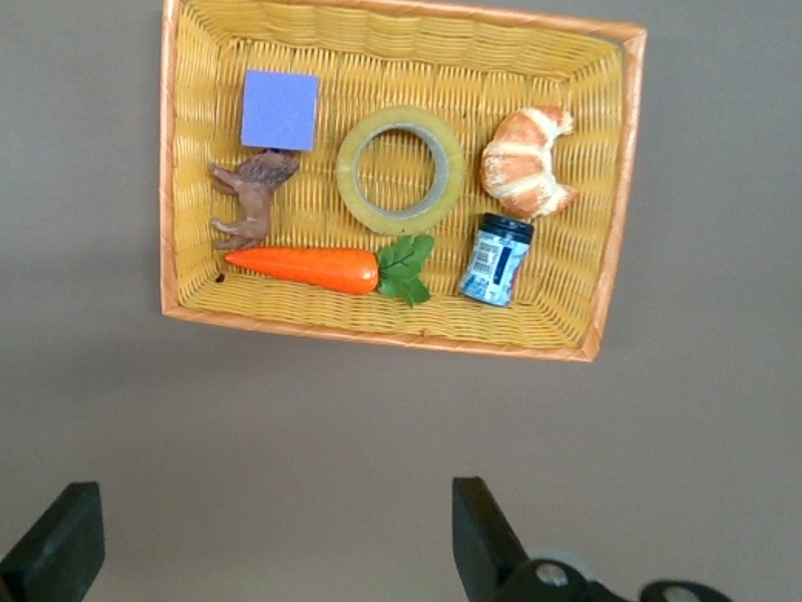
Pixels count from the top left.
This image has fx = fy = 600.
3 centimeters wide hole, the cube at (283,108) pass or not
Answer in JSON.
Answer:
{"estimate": false}
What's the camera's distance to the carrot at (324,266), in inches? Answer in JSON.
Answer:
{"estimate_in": 21.8}
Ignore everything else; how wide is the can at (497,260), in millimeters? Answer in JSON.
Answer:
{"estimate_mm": 42}
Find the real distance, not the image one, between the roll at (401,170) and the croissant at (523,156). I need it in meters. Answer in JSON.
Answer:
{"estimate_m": 0.110}
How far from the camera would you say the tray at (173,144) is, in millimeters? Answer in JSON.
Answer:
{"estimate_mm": 501}
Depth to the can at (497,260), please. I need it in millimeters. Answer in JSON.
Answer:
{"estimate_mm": 533}
